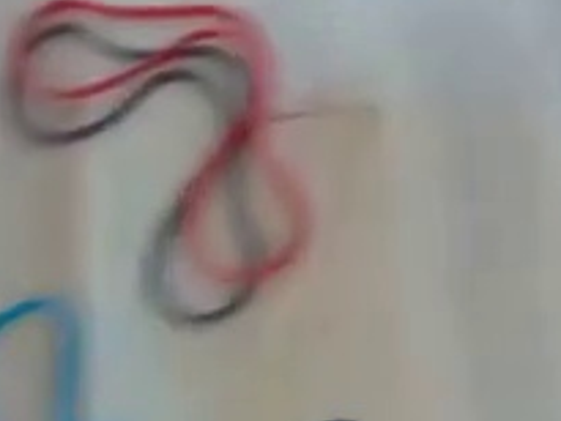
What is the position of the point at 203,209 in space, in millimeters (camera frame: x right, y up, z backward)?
(-20, 0, -259)

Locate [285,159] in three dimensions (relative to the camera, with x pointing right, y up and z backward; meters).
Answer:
(0.003, 0.014, -0.255)

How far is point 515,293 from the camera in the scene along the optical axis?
8.60 inches

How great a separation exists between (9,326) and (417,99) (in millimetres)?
132

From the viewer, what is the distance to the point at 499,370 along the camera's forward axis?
21.3 cm

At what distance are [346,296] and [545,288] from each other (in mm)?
52

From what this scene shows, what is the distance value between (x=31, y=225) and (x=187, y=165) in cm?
5.0

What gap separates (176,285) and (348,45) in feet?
0.27

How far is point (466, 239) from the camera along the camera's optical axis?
0.749ft

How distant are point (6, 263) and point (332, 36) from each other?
0.376ft

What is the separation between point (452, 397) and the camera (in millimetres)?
215

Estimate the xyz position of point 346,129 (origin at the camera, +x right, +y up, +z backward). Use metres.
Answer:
(0.019, 0.022, -0.252)

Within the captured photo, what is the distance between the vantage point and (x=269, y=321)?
0.24 m

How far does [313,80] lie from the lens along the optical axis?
261 mm

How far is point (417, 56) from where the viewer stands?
0.25 meters

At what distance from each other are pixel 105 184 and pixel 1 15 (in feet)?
0.24

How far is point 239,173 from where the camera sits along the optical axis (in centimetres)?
25.8

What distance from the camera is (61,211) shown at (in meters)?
0.28
